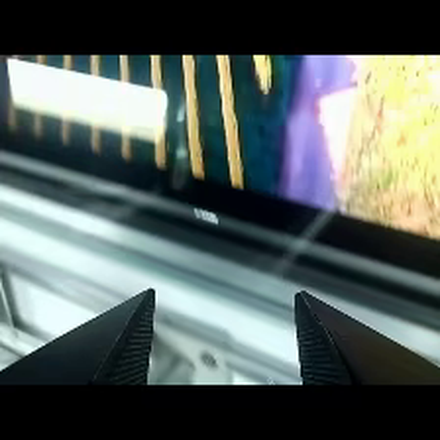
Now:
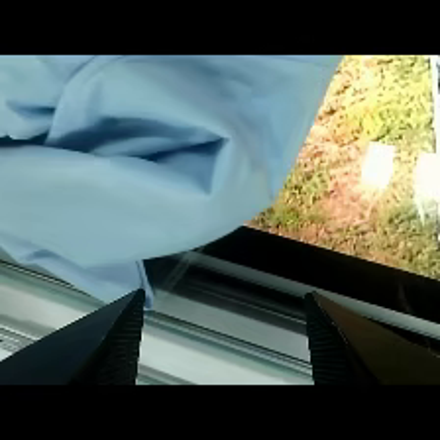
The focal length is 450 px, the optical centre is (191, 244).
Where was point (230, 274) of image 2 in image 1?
[338, 261]
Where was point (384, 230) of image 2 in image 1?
out of view
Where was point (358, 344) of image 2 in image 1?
on the gripper
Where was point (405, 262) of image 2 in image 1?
out of view
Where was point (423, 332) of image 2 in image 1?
out of view
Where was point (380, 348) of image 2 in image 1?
on the gripper
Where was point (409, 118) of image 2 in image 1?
out of view
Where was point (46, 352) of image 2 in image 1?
on the gripper
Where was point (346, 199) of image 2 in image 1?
out of view
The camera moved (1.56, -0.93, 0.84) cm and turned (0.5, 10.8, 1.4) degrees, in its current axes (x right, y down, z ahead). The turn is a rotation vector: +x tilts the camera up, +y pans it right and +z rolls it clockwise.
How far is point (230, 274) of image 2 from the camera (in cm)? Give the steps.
Same point in image 1: (338, 261)
Lens distortion: small
Corrected for the turn = (338, 261) rotated by (-0.5, -10.8, -1.4) degrees = (249, 262)
Parallax in x = 249 - 230 = 19 px
Pixels from centre = 249 - 191 = 58 px
Depth = (focal length * move right - pixels from centre * move ahead) / parallax = (450 * 1.56 - 58 * 0.84) / 19 = (702 - 48.72) / 19 = 653.28 / 19 = 34.4 cm
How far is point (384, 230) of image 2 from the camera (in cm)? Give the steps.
Same point in image 1: out of view, so can't triangulate
Estimated depth ≈ 29.6 cm
